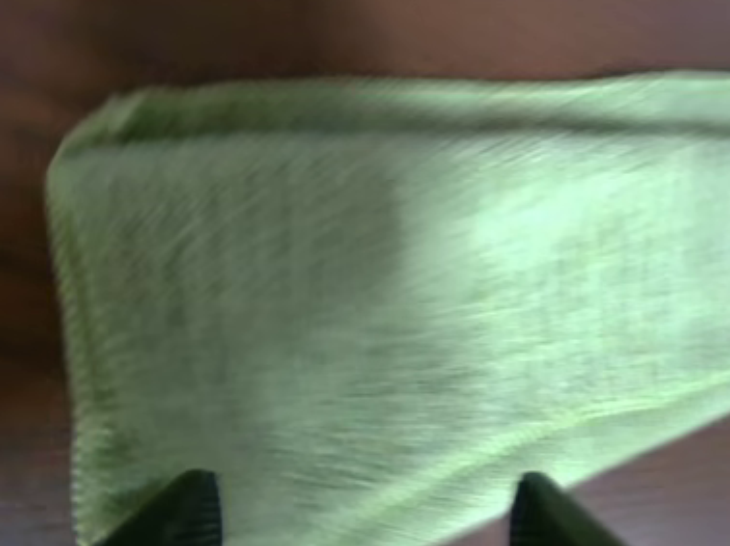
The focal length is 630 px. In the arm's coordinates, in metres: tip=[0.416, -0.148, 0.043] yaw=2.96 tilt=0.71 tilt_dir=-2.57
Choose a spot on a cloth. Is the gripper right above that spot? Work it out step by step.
Cloth: at (425, 288)
Where the gripper would land: (227, 432)
Error right in the image: about 0.053 m
Error up in the image: about 0.032 m
Image right, in the arm's axes = (cos(yaw), sin(yaw)) = (cos(2.96), sin(2.96)) = (-0.984, 0.181)
Image up, in the arm's axes = (-sin(yaw), cos(yaw)) = (-0.181, -0.984)
Move = error right * image right + error up * image up = 0.053 * (-0.984, 0.181) + 0.032 * (-0.181, -0.984) = (-0.058, -0.022) m
New position = tip + move = (0.416, -0.148) + (-0.058, -0.022) = (0.358, -0.170) m
Length of the move = sqrt((-0.058)^2 + (-0.022)^2) = 0.062 m
Lined up (within 0.02 m)? 0.062 >= 0.02, so no
